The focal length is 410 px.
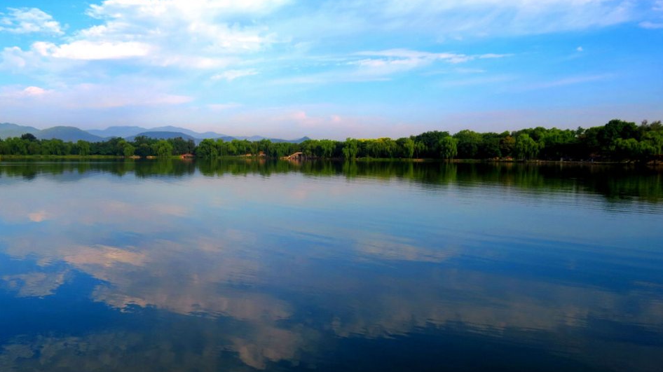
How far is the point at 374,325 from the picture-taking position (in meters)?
6.74

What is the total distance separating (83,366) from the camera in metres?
5.46

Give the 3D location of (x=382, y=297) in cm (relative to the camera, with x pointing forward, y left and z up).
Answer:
(791, -98, -215)

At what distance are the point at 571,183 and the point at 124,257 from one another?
3395cm

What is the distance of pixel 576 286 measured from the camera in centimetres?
866

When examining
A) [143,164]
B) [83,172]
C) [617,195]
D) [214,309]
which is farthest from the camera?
[143,164]

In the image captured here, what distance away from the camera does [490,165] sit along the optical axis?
7806 cm

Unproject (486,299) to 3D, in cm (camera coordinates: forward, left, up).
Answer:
(788, -297, -217)

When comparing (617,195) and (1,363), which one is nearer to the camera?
(1,363)

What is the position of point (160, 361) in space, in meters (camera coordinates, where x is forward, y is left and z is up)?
(5.59, 2.36, -2.43)

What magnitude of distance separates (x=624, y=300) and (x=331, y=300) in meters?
5.57

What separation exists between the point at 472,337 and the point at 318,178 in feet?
111

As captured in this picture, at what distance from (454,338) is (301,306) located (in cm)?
268

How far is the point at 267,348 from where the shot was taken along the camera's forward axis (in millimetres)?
5968

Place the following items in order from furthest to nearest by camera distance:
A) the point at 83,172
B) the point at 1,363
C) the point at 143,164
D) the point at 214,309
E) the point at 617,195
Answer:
the point at 143,164, the point at 83,172, the point at 617,195, the point at 214,309, the point at 1,363

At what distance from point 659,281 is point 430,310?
18.2ft

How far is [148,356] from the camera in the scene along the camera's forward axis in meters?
5.69

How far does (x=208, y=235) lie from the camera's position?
13.2 m

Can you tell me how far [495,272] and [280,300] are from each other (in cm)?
510

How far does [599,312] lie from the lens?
7307mm

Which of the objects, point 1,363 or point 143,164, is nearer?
point 1,363

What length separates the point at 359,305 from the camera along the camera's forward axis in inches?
297

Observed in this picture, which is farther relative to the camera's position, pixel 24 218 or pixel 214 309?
pixel 24 218
